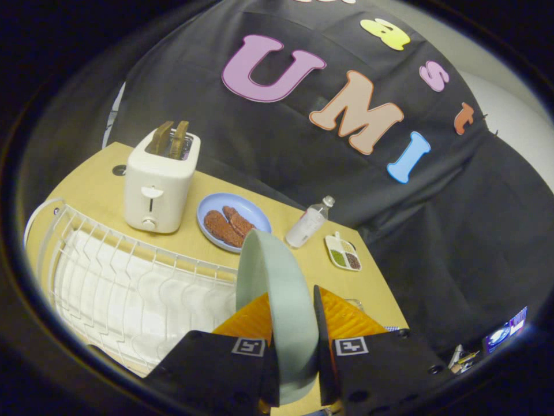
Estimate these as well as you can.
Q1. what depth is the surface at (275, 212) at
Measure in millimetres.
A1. It's roughly 658 millimetres from the lens.

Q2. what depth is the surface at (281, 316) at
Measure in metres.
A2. It's about 0.074 metres away.

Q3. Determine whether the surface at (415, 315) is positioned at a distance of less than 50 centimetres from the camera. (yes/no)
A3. no

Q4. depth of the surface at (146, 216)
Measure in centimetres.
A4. 30.3 centimetres or so.

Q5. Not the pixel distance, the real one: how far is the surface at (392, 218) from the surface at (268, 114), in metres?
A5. Straight line: 0.952 metres.

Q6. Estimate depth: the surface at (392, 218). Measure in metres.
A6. Maybe 0.998 metres.

